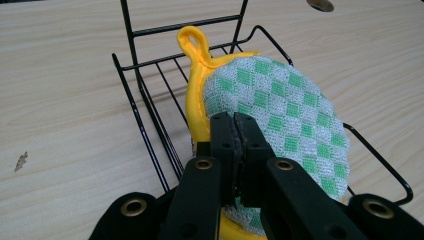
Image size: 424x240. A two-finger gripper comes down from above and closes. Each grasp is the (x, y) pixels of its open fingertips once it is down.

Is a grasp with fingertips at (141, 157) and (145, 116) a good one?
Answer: No

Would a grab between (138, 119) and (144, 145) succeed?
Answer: No

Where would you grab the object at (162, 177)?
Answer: [[122, 130], [154, 118]]

